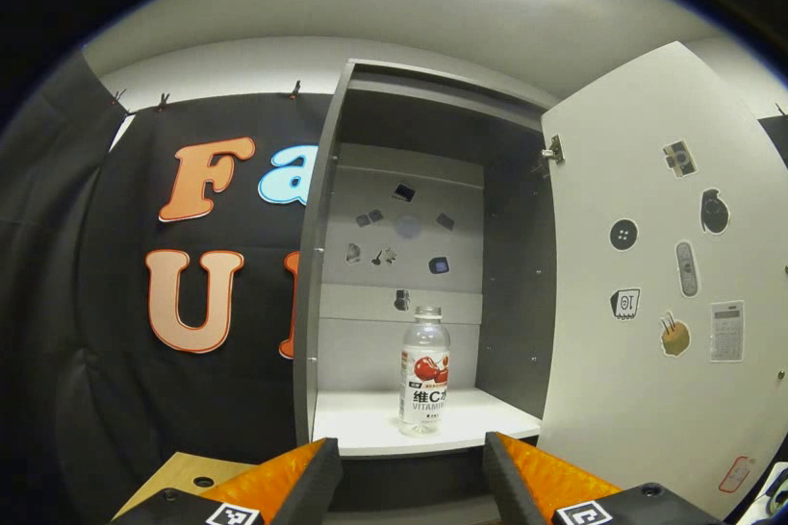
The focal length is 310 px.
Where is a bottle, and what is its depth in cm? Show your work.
Location: (426, 338)
Edges: (401, 370), (447, 372)
Apparent size = sqrt((447 - 401)^2 + (372 - 370)^2) = 46 px
True size ≈ 5.9 cm
Distance from the camera = focal length * true size / apparent size = 310 * 5.9 / 46 = 39.8 cm
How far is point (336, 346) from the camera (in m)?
0.601
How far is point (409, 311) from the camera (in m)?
0.637
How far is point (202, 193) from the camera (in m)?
0.667
